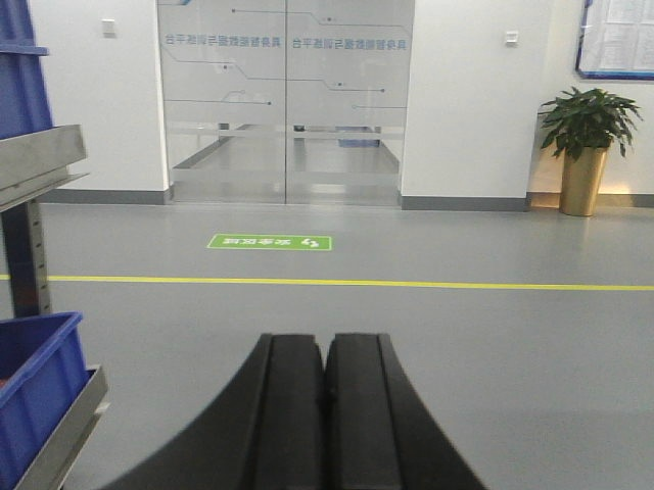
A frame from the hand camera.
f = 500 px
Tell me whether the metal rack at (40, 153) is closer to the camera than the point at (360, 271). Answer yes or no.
Yes
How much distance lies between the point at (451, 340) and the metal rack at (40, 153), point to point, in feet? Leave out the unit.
5
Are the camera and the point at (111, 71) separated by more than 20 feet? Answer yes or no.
No
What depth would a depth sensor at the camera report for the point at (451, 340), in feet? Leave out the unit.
6
